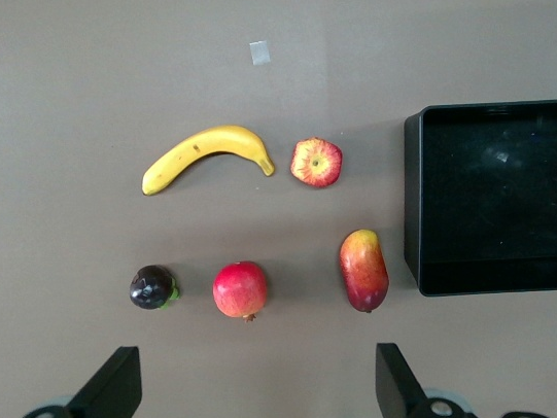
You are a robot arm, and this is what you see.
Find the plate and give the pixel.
Plate not found.

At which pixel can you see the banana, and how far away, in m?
column 207, row 147, 0.544 m

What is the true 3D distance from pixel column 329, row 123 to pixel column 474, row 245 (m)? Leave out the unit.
0.287

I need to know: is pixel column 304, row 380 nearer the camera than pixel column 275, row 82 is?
No.

